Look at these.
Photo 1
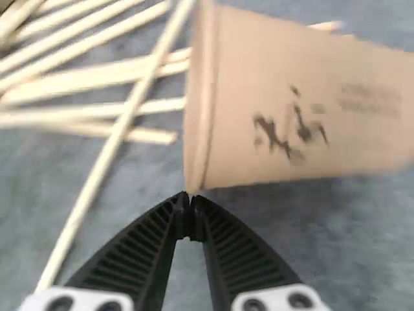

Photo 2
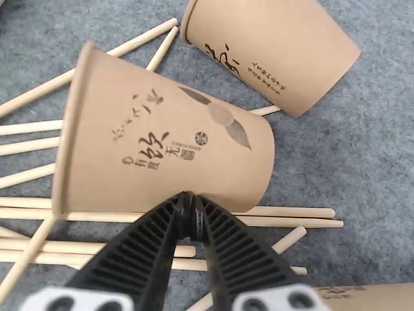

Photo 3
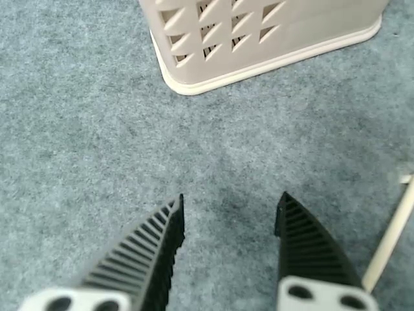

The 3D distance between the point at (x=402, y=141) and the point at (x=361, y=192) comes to 36 mm.
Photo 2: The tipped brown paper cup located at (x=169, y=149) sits 110 mm from the camera.
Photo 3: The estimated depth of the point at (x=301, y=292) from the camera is 78 mm.
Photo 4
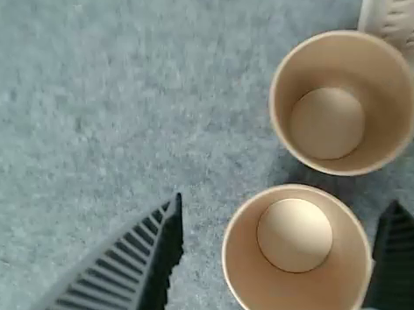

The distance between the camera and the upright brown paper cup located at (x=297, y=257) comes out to 274 mm.
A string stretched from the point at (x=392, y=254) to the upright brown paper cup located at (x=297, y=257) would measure 183 mm.
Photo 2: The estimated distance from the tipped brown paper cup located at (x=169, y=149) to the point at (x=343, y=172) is 129 mm.
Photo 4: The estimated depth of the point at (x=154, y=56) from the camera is 303 mm.
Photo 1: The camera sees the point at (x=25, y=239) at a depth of 149 mm.
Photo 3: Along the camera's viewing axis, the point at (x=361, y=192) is 153 mm out.
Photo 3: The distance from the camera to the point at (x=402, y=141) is 158 mm.
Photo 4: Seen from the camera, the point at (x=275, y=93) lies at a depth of 217 mm.
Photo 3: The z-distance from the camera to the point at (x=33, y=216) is 165 mm.
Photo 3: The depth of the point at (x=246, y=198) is 157 mm.
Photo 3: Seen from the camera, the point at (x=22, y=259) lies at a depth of 161 mm.
